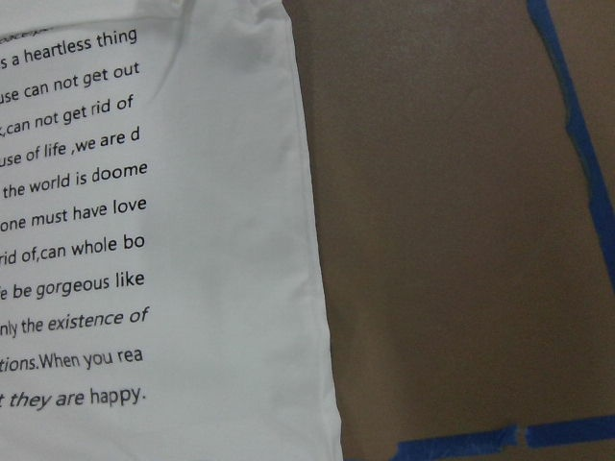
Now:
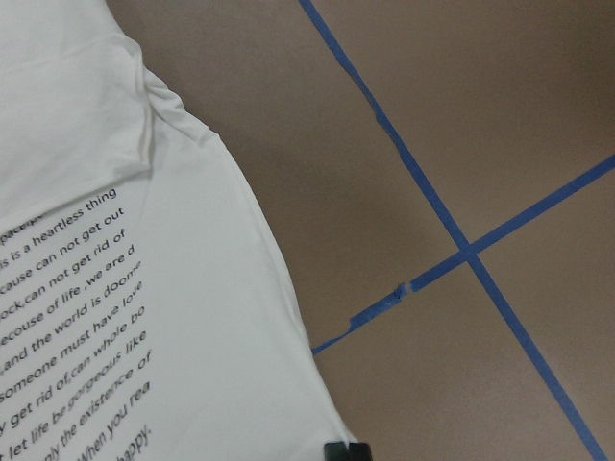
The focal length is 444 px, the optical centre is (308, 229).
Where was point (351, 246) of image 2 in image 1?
[445, 325]
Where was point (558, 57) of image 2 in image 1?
out of view
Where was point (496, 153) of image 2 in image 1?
out of view
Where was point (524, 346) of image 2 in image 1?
out of view
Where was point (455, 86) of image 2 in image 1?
out of view
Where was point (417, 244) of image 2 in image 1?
[567, 367]
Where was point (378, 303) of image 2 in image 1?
[458, 437]
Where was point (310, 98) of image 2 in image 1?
[462, 63]
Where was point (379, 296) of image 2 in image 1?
[464, 427]
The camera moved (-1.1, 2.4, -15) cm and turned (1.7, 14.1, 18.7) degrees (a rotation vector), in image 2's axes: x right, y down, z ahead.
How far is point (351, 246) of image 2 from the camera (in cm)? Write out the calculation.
Same point in image 1: (445, 325)
Lens distortion: small
Without the rotation = (445, 325) rotated by (-1.7, -14.1, -18.7) degrees = (358, 304)
Parallax in y = 304 - 246 = 58 px
Pixels from centre = 304 - 229 = 75 px
Depth = (focal length · move down - pixels from centre · move ahead) / parallax = (444 · 2.4 - 75 · (-15)) / 58 = (1065.6 - (-1125)) / 58 = 2190.6 / 58 = 37.8 cm
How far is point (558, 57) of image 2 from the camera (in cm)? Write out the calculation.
Same point in image 1: out of view, so can't triangulate
Depth ≈ 40.0 cm
